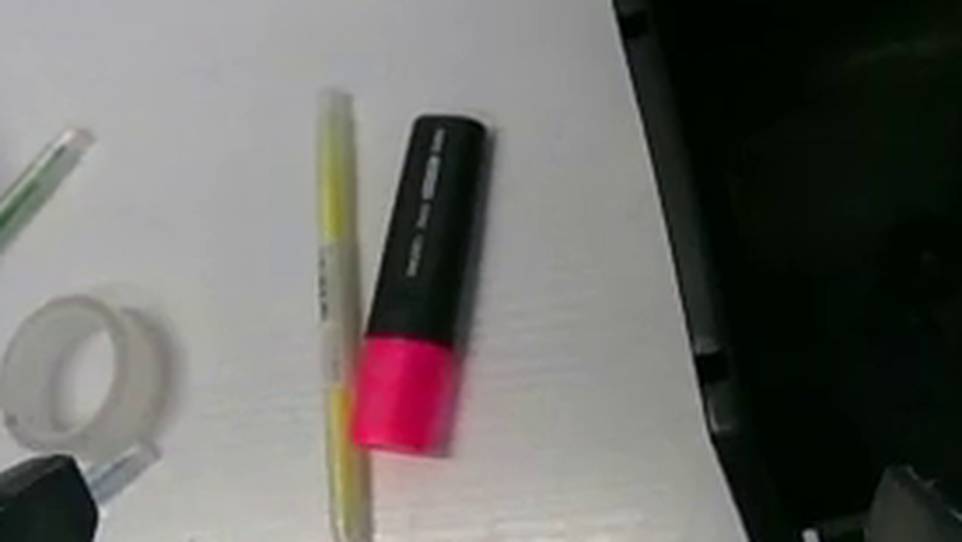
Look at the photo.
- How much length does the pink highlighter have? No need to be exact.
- Approximately 10 cm.
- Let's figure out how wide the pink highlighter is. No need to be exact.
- 3 cm
